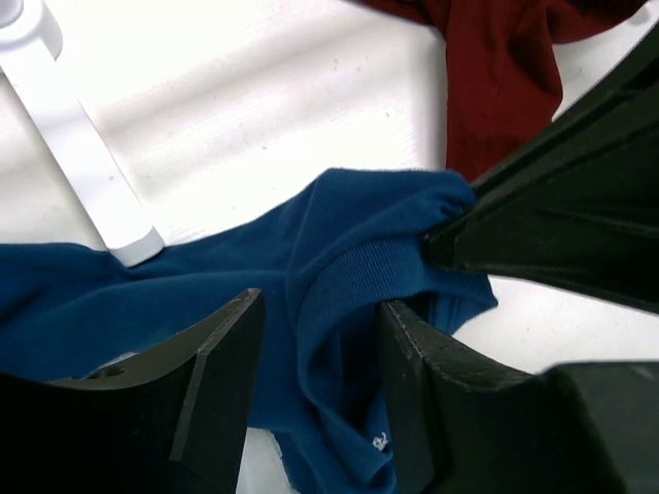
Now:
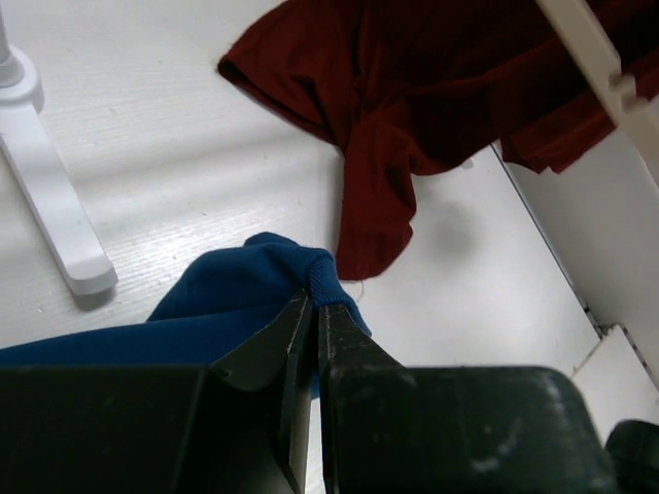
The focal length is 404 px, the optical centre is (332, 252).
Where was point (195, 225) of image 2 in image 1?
[253, 164]
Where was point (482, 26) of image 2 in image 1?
out of view
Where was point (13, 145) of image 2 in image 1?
[27, 97]
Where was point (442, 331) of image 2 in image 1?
hidden
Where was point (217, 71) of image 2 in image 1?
out of view
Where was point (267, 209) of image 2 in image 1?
[344, 129]
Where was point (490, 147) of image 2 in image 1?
out of view
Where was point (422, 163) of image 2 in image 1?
[569, 19]
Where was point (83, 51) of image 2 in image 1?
out of view
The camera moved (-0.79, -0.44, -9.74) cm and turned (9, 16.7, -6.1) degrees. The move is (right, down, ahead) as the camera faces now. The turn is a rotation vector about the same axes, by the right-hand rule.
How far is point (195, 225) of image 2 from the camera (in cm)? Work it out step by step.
In image 1: (253, 164)
Lens distortion: small
Without the rotation = (253, 164) rotated by (-9, -16.7, 6.1) degrees = (131, 208)
Parallax in x = 131 − 195 = -64 px
Pixels from centre = 131 − 332 = -201 px
Depth = (focal length × move right − pixels from centre × move ahead) ÷ parallax = (404 × (-0.79) − (-201) × (-9.74)) ÷ (-64) = (-319.16 − 1957.74) ÷ (-64) = -2276.9 ÷ (-64) = 35.6 cm
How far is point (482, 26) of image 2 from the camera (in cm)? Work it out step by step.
In image 1: out of view, so can't triangulate
Depth by eye ≈ 43.7 cm
